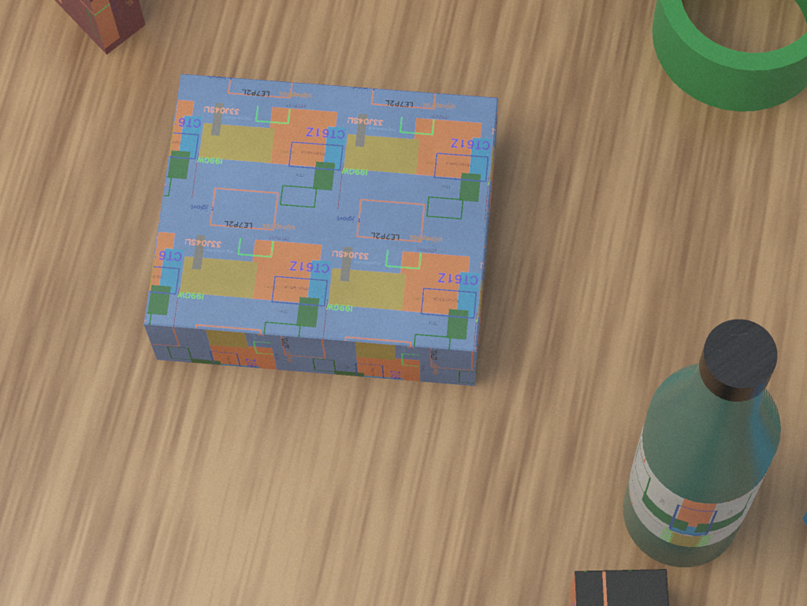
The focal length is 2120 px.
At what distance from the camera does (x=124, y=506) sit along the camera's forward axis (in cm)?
108.3

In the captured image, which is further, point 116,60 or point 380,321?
point 116,60

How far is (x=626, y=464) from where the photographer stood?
1.09m

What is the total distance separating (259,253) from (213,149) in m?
0.06

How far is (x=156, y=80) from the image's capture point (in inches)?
46.13

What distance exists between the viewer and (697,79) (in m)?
1.14

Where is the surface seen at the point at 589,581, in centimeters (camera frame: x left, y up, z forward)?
(-9.0, -13.5, 102.3)

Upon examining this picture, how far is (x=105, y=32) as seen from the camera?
115.8 cm

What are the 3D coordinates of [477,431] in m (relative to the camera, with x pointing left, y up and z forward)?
(-0.038, -0.066, 1.094)

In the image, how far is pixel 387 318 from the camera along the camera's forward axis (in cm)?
106.0

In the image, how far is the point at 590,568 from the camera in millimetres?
1066

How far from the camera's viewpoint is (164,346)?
1089mm

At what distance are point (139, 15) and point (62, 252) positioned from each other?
14.1cm

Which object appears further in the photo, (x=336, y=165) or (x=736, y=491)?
(x=336, y=165)

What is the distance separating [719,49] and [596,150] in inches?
3.42

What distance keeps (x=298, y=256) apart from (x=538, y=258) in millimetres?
137
